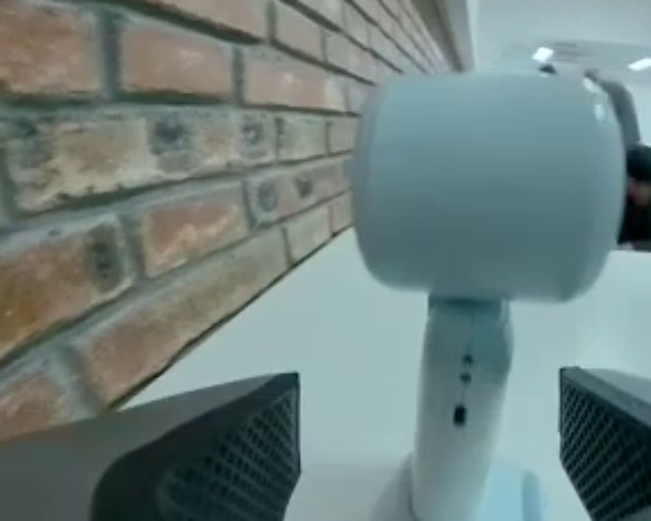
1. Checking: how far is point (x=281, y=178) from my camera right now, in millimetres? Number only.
370
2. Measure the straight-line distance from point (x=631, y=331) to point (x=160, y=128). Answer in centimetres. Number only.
42.2
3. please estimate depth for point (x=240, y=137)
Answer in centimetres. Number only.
30.1
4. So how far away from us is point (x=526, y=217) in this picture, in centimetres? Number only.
6.5
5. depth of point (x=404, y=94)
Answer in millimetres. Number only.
76
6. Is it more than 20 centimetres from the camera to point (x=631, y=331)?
Yes.
